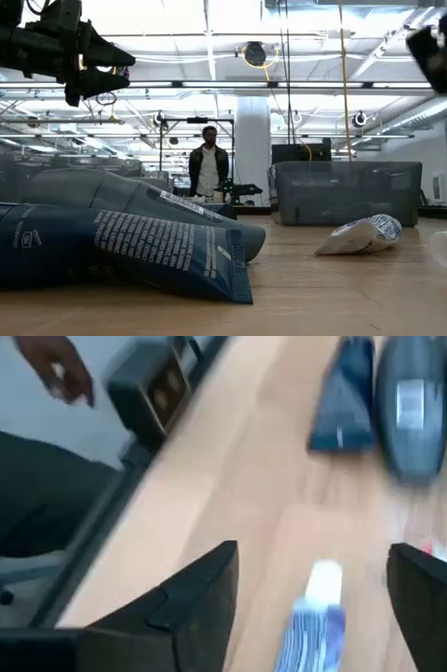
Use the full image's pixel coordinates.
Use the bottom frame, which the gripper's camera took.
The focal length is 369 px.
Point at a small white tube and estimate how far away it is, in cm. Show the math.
Position in the image: (305, 631)
Edge pixels: (287, 625), (344, 635)
Size in pixels = √((344 − 287)² + (635 − 625)²) = 58 px
Real size ≈ 2.6 cm
Distance = focal length × real size ÷ size in pixels = 369 × 2.6 ÷ 58 = 16.5 cm
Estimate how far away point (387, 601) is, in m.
0.181
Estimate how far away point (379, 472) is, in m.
0.233
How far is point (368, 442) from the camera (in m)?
0.229
